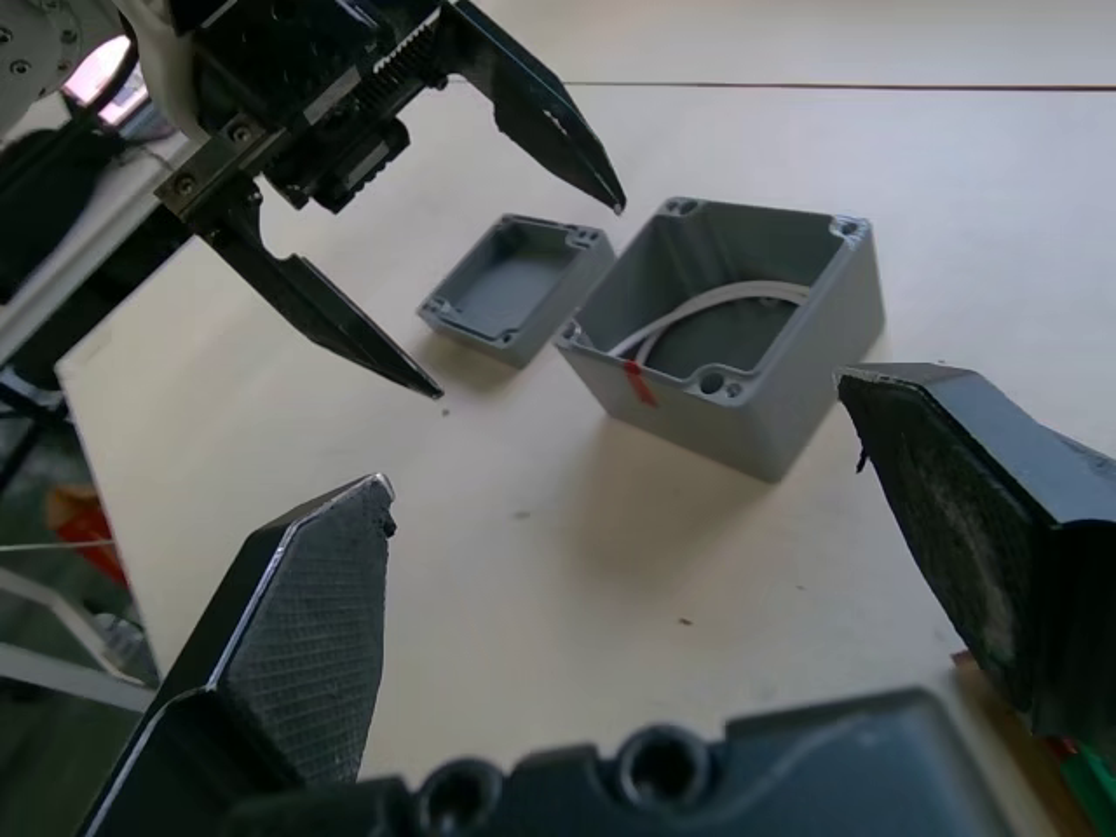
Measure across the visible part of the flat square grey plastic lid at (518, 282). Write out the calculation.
Actual size ≈ 7.6 cm
Edges: (466, 343), (571, 223)
Size in pixels = √((571 - 466)² + (343 - 223)²) = 159 px
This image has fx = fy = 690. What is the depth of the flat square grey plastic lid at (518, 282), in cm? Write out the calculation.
Depth = focal length · actual size / size in pixels = 690 · 7.6 / 159 = 33.0 cm
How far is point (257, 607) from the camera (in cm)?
7.3
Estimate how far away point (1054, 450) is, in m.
0.066
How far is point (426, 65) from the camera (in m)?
0.204
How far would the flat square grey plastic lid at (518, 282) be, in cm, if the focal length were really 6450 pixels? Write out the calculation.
Depth = focal length · actual size / size in pixels = 6450 · 7.6 / 159 = 308.3 cm
